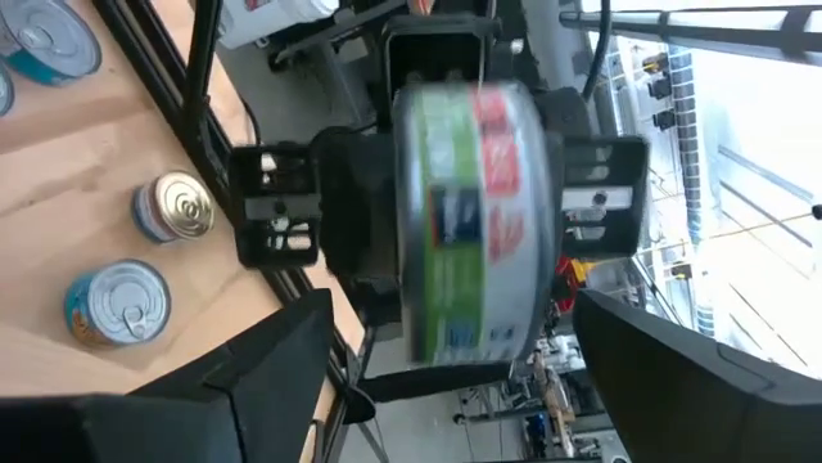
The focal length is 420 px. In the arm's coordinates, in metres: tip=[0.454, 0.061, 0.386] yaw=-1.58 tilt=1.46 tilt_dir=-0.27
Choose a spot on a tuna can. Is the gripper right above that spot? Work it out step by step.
Tuna can: pixel (118, 297)
Where the gripper would land: (455, 304)
Error right in the picture: about 0.068 m (as if seen from straight overhead; perspective puts the point's pixel left of the landing spot)
Error up in the picture: about 0.198 m
Picture right, in the arm's axes = (cos(yaw), sin(yaw)) = (cos(-1.58), sin(-1.58)) = (-0.009, -1.000)
Picture up, in the arm's axes = (-sin(yaw), cos(yaw)) = (1.000, -0.009)
Move = error right * picture right + error up * picture up = 0.068 * (-0.009, -1.000) + 0.198 * (1.000, -0.009) = (0.197, -0.070) m
Goal = tip + move = (0.454, 0.061) + (0.197, -0.070) = (0.651, -0.009) m
Length of the move = sqrt(0.197^2 + (-0.070)^2) = 0.209 m
Lined up (within 0.02 m)? 0.209 >= 0.02, so no
